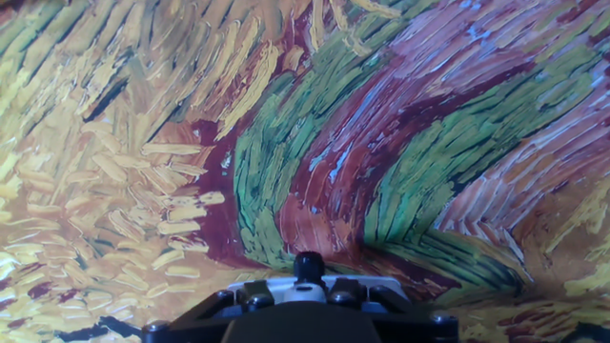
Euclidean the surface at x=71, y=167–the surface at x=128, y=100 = 85 mm.
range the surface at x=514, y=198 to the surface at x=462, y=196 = 48 mm.
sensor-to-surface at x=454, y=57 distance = 412 mm.
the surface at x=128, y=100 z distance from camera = 421 mm.
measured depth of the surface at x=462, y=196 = 411 mm.
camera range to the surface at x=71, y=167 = 422 mm.
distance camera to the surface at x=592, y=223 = 405 mm.
